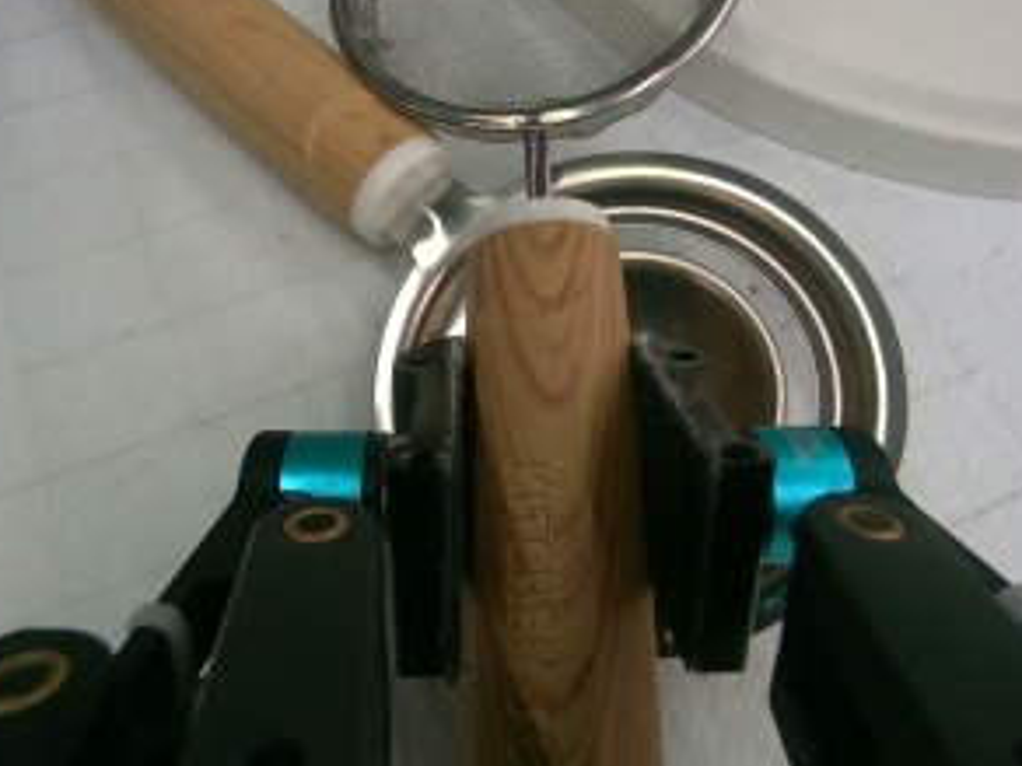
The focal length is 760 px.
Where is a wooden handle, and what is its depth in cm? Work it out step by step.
Location: (561, 631)
Edge pixels: (478, 514), (639, 506)
Size in the image = √((639 − 478)² + (514 − 506)²) = 161 px
Real size ≈ 1.7 cm
Distance = focal length × real size ÷ size in the image = 760 × 1.7 ÷ 161 = 8.0 cm
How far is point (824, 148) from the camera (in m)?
0.141
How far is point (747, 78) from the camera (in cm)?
14.0
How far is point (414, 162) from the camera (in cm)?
11.6
